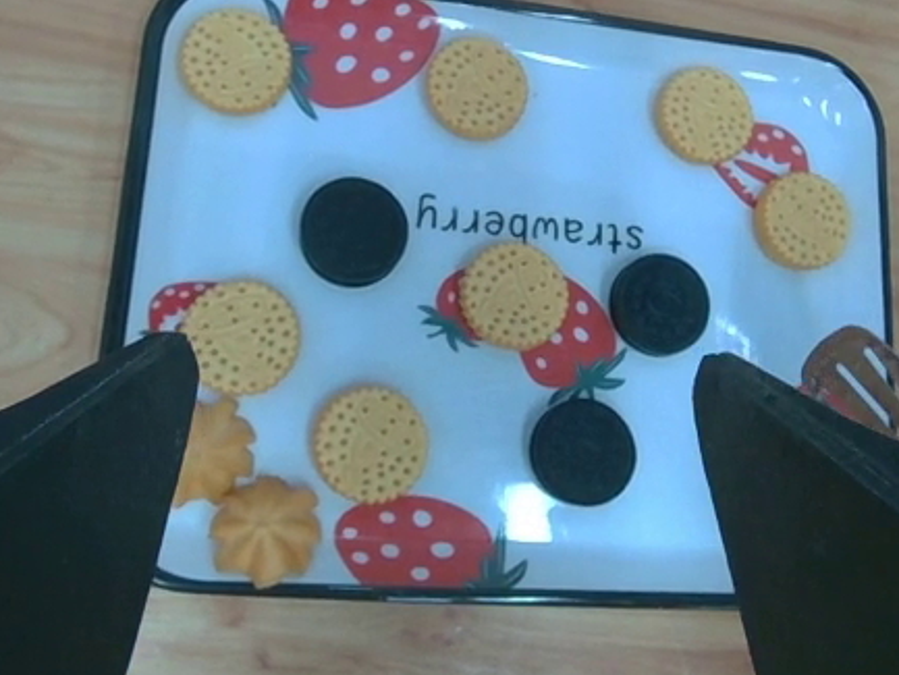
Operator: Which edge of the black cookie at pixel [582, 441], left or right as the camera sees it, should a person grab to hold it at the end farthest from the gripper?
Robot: Right
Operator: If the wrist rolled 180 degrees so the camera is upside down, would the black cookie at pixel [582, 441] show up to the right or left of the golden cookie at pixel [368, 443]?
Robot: Left
